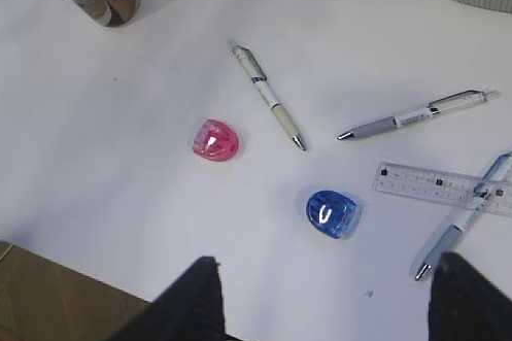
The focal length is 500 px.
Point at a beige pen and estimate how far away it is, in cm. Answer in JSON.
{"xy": [250, 66], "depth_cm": 50.9}
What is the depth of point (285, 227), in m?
0.459
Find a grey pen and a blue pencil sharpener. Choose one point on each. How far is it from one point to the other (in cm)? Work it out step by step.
Grey pen: at (468, 99), depth ≈ 45.7 cm
Blue pencil sharpener: at (331, 210), depth ≈ 43.5 cm
Gap across the image ≈ 15.8 cm
Depth gap = 45.7 - 43.5 = 2.2 cm
Distance = sqrt(gap across the image^2 + depth gap^2) = sqrt(15.8^2 + 2.2^2) = 16.0 cm
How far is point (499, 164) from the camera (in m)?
0.434
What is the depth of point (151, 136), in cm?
51.7
